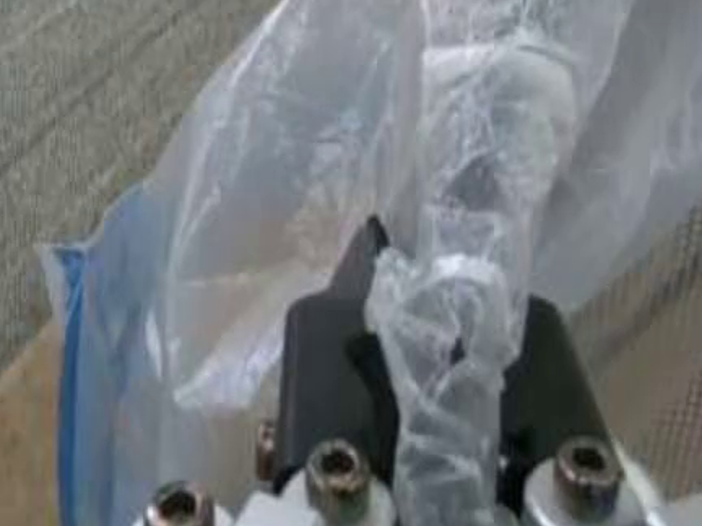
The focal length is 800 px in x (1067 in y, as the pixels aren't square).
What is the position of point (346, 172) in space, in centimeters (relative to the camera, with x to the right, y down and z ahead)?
(-0.1, -1.2, 14.6)

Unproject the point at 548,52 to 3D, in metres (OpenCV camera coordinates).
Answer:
(0.031, -0.025, 0.126)

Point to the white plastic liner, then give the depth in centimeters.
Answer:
(535, 75), 12.3 centimeters

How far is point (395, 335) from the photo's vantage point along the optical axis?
0.109 meters

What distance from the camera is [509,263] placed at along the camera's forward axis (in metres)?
0.112

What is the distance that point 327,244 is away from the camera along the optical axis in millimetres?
146

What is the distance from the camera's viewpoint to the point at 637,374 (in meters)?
0.221

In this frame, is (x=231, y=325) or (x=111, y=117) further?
(x=111, y=117)

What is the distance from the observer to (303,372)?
111mm

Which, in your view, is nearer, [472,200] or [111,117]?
[472,200]

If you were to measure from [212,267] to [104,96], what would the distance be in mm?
523

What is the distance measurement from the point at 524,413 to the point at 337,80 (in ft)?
0.203

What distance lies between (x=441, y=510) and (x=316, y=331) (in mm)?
28

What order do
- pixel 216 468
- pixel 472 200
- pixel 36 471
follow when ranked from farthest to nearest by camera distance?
pixel 36 471, pixel 216 468, pixel 472 200

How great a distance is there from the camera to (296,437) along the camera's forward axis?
0.102 meters

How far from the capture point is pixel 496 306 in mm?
108

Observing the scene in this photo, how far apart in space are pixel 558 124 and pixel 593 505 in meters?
0.047

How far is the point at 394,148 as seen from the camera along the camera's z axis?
13.5cm
